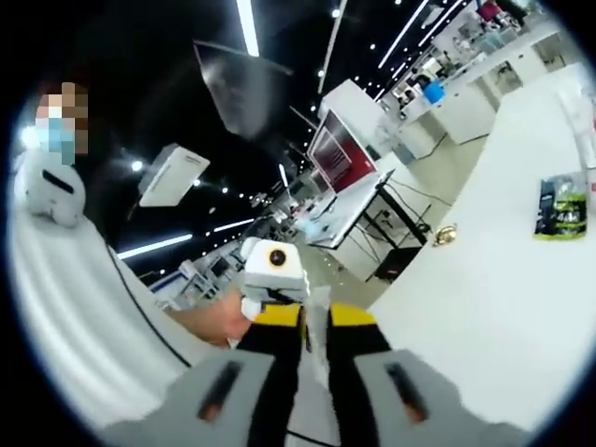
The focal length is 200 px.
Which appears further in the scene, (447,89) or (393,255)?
(447,89)

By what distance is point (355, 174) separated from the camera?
0.597m

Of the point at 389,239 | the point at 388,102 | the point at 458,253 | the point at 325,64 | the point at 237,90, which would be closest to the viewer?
the point at 458,253

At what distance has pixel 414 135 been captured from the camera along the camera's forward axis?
2.901 m

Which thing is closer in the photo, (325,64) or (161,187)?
(161,187)

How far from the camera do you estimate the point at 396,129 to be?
10.685 ft

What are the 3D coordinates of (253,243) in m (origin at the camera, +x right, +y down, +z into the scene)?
(-0.063, 0.028, 0.268)

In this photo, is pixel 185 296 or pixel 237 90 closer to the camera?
pixel 237 90

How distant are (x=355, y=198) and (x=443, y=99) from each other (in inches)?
105.31

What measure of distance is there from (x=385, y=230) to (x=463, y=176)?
1164 mm

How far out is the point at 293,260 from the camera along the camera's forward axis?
9.83 inches

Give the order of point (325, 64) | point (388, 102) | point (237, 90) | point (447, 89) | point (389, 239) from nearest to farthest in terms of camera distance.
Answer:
point (237, 90) < point (389, 239) < point (447, 89) < point (325, 64) < point (388, 102)

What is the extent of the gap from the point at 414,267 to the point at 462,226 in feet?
0.487

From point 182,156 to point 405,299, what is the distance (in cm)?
262.0

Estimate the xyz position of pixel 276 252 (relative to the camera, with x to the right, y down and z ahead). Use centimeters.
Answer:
(-2.7, 3.7, 24.5)

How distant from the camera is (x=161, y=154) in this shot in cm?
188.3

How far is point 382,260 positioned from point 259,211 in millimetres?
4528

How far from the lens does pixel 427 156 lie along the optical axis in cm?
300.6

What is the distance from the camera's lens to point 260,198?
228.12 inches

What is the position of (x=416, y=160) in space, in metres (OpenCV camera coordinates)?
(2.445, -1.308, 3.379)

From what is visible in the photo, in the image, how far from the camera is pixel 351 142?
0.505 metres

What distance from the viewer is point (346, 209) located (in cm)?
55.2

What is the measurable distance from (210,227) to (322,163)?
218.54 inches
